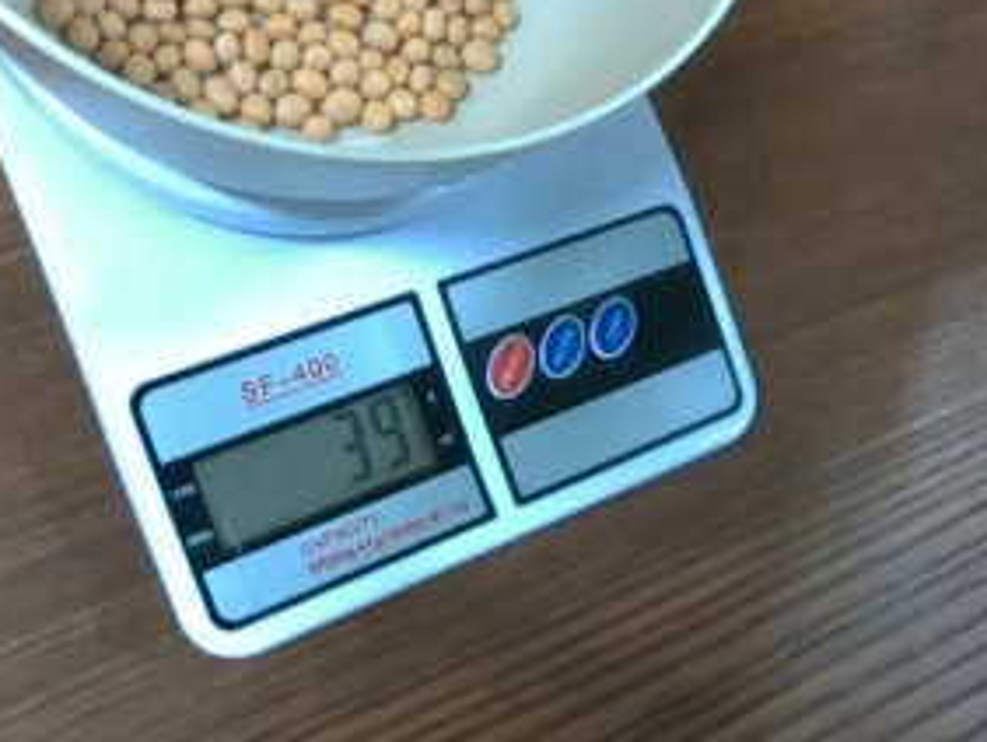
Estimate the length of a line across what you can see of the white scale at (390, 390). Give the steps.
Actual span ≈ 14.8 cm
Edges: (73, 333), (652, 112)
Apparent span = √((652 − 73)² + (333 − 112)²) = 620 px
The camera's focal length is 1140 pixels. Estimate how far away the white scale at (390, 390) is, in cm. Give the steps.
Depth = focal length × actual span ÷ apparent span = 1140 × 14.8 ÷ 620 = 27.2 cm
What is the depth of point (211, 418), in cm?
24.1
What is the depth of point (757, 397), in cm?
30.8
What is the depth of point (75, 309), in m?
0.236
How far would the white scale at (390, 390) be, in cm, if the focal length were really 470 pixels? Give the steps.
Depth = focal length × actual span ÷ apparent span = 470 × 14.8 ÷ 620 = 11.2 cm
